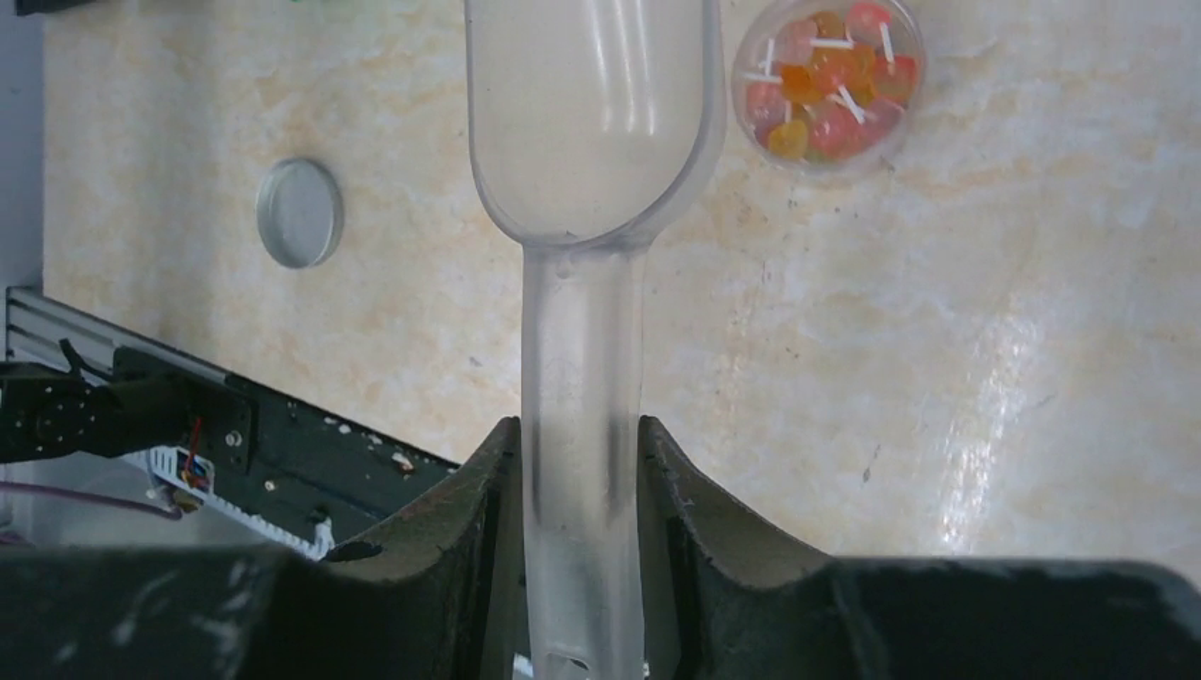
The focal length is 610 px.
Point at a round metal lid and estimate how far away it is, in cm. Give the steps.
Position in the image: (298, 206)
Edges: (299, 159), (299, 268)
Apparent span = 268 - 159 = 109 px
Real span: about 8.5 cm
Distance = focal length * real span / apparent span = 610 * 8.5 / 109 = 47.6 cm
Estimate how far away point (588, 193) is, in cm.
13.0
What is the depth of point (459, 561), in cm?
6.8
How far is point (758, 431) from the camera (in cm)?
35.9
